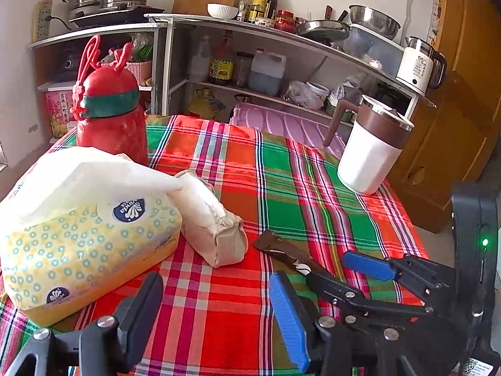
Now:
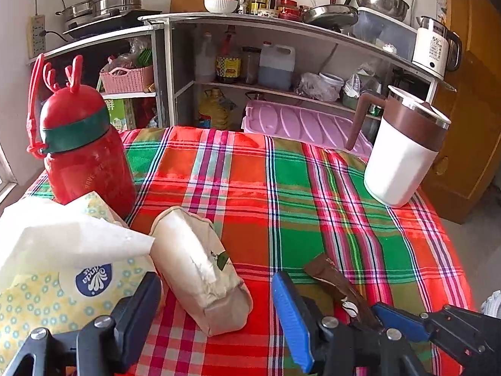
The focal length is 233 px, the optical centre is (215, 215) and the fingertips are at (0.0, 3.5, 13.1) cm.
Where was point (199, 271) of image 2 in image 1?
[211, 210]
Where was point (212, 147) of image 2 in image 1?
[211, 134]
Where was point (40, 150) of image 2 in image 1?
[80, 113]
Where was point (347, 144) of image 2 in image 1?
[324, 142]
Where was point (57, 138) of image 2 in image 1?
[95, 106]
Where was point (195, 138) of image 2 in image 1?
[197, 126]
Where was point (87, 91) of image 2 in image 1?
[125, 72]
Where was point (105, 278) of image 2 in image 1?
[140, 209]
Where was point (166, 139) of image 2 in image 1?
[172, 124]
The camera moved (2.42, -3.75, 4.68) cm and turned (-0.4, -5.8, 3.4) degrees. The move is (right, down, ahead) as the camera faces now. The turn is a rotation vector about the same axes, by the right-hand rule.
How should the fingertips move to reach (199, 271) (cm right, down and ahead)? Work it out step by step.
Same point in image 1: (211, 210)
Lens distortion: small
Corrected for the turn = (211, 210) rotated by (0.4, 5.8, -3.4) degrees = (234, 208)
Shift in y = 208 − 271 = -63 px
Pixels from centre = 208 − 215 = -7 px
Depth = (focal length × move down − pixels from centre × move ahead) / shift = (233 × (-3.75) − (-7) × 4.68) / (-63) = (-873.75 − (-32.76)) / (-63) = -840.99 / (-63) = 13.3 cm
Right of the camera = (x − centre x) × depth / focal length = (199 − 215) × 13.3 / 233 = -0.9 cm
Down from the camera = (y − centre y) × depth / focal length = (271 − 215) × 13.3 / 233 = 3.2 cm
From the fingertips = (right, down, depth) − fingertips = (-0.9, 3.2, 13.3) − (0.0, 3.5, 13.1) = (-0.9, -0.3, 0.2) cm
If I closed now, would that point be between the fingertips? yes
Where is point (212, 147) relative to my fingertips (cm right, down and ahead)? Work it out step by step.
Same point in image 1: (211, 134)
Lens distortion: small
Corrected for the turn = (211, 134) rotated by (0.4, 5.8, -3.4) degrees = (230, 132)
Shift in x = 230 − 212 = 18 px
Pixels from centre = 230 − 215 = 15 px
Depth = (focal length × move right − pixels from centre × move ahead) / shift = (233 × 2.42 − 15 × 4.68) / 18 = (563.86 − 70.2) / 18 = 493.66 / 18 = 27.4 cm
Right of the camera ≈ -0.3 cm
Down from the camera ≈ -8.2 cm
From the fingertips = (right, down, depth) − fingertips = (-0.3, -8.2, 27.4) − (0.0, 3.5, 13.1) = (-0.3, -11.7, 14.3) cm
If I closed now, would that point be between the fingertips? no
